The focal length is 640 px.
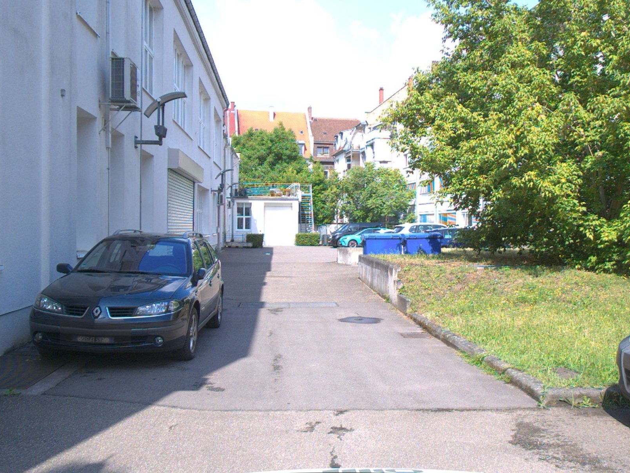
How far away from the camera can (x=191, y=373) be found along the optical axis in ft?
22.9

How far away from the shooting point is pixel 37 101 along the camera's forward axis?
8.33 metres

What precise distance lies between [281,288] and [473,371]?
1022 centimetres

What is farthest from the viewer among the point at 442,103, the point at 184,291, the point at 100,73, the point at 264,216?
the point at 264,216

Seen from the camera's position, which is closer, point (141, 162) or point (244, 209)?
point (141, 162)

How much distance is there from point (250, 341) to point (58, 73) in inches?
177

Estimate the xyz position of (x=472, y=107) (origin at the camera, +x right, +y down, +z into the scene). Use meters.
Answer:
(3.96, -3.09, 15.86)

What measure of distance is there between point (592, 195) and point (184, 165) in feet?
39.0

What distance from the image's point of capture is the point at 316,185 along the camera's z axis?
67.7m

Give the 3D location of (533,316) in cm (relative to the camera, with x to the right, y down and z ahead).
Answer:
(357, 125, 1028)

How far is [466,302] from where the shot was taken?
1163cm

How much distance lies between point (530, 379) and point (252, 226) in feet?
165

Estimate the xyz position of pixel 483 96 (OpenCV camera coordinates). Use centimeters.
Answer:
(406, -322, 1516)

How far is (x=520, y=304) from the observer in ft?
36.2

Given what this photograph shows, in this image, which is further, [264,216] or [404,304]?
[264,216]

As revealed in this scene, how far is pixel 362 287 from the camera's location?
57.0ft

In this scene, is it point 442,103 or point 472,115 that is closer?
point 472,115

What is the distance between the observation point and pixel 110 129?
11.9 meters

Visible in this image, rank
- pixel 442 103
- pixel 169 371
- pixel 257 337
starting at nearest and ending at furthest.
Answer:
pixel 169 371, pixel 257 337, pixel 442 103

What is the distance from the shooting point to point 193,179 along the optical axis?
2470 cm

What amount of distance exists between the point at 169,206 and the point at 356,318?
31.0ft

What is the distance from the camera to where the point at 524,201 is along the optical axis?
44.1 feet

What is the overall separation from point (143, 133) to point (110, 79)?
9.73 ft
